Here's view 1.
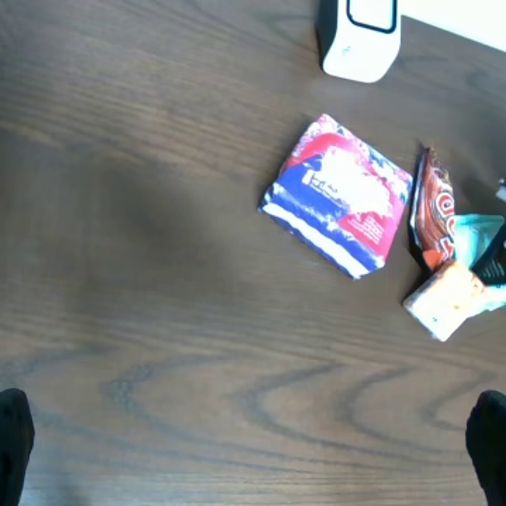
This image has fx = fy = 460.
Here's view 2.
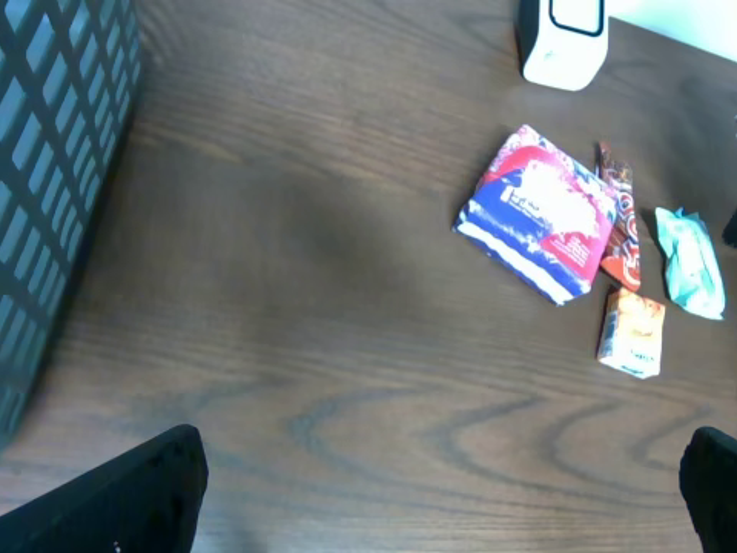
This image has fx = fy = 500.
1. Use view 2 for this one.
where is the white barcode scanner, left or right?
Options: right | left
right
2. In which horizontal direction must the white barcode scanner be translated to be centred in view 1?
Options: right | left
left
